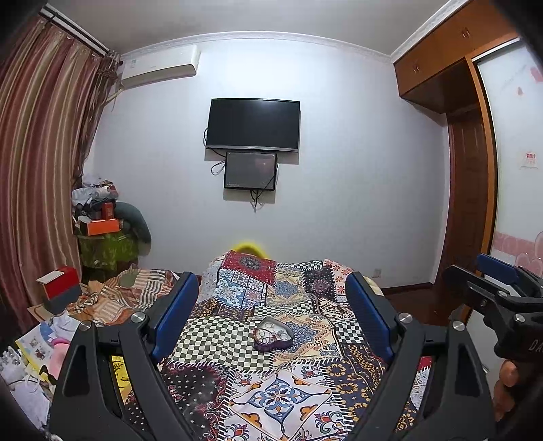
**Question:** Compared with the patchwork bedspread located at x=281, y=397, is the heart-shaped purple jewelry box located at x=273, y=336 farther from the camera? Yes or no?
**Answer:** yes

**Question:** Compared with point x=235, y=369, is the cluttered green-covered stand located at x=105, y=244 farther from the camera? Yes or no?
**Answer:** yes

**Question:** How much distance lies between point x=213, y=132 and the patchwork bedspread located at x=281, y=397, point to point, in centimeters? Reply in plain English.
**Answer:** The Euclidean distance from point x=213, y=132 to the patchwork bedspread located at x=281, y=397 measures 168.0 centimeters.

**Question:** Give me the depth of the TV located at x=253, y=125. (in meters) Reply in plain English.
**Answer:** The z-distance from the camera to the TV located at x=253, y=125 is 1.528 meters.

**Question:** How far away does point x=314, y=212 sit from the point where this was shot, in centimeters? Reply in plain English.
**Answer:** The estimated depth of point x=314, y=212 from the camera is 171.3 centimeters.

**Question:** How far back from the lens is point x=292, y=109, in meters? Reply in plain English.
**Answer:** The camera sees point x=292, y=109 at a depth of 1.521 meters.

